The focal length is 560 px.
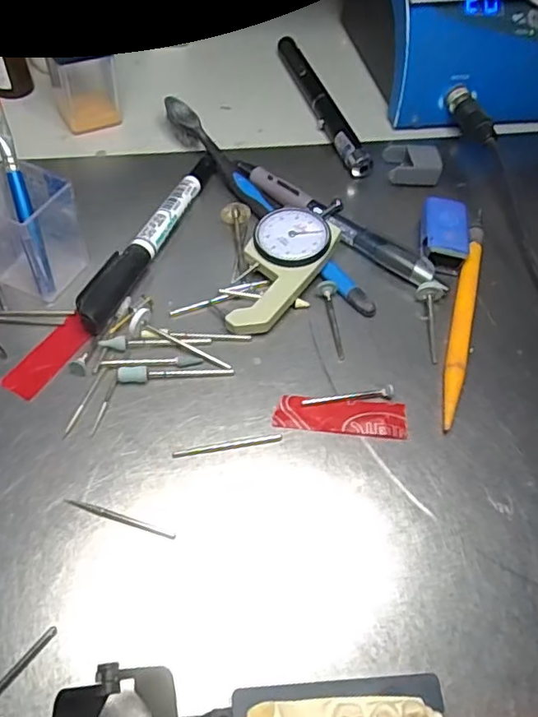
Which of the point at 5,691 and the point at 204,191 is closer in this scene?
the point at 5,691

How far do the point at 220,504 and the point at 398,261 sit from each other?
15.1 cm

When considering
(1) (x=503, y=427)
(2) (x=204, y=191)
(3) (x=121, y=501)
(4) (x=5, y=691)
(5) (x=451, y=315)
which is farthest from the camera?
(2) (x=204, y=191)

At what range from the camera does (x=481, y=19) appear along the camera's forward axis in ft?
1.119

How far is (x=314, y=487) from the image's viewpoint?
0.715 ft

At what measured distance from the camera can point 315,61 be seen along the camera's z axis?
1.369 ft

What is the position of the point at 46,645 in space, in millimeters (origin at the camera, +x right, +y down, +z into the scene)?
(-72, 92, 181)

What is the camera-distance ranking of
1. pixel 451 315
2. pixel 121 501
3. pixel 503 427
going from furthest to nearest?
1. pixel 451 315
2. pixel 503 427
3. pixel 121 501

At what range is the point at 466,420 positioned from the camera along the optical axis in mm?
241

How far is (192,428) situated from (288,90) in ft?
0.833

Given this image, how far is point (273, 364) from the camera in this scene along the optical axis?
0.250 meters

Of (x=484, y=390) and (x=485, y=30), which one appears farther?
(x=485, y=30)

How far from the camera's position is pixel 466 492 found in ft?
0.724

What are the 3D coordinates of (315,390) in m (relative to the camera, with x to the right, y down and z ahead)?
(0.020, 0.014, 0.242)

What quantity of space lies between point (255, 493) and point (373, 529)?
4.6cm

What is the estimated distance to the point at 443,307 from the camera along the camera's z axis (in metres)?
0.278

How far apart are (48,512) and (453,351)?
180 mm

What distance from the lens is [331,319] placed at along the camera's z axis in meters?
0.266

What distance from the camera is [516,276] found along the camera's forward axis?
0.296m

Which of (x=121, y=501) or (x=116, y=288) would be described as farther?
(x=116, y=288)

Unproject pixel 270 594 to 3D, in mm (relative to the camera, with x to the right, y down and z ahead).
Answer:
(0, 82, 195)

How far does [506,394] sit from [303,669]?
5.67 inches
